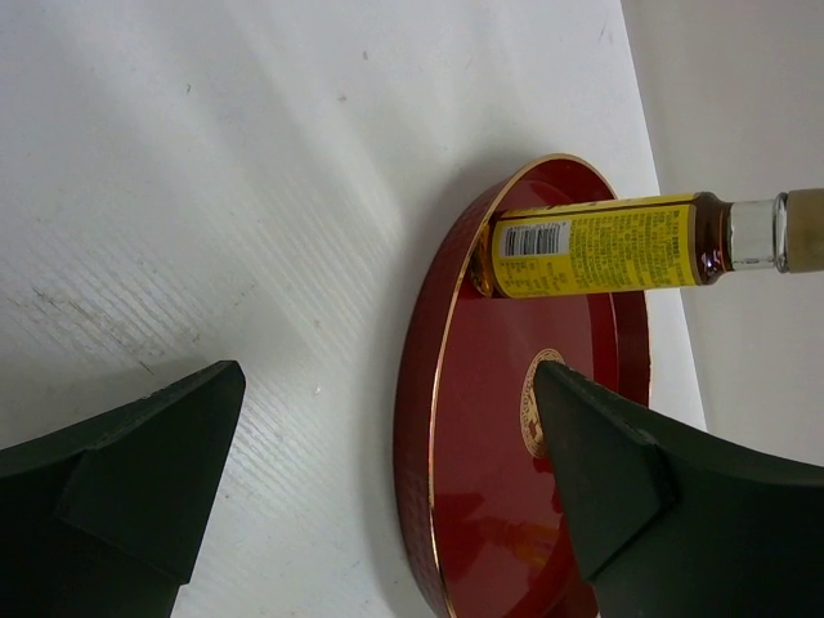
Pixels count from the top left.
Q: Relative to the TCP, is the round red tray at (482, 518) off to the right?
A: yes
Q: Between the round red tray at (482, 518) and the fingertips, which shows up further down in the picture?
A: The round red tray at (482, 518) is further down in the picture.
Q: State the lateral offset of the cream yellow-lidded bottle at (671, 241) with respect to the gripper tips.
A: Approximately 106 mm right.
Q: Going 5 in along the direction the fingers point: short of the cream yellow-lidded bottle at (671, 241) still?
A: no
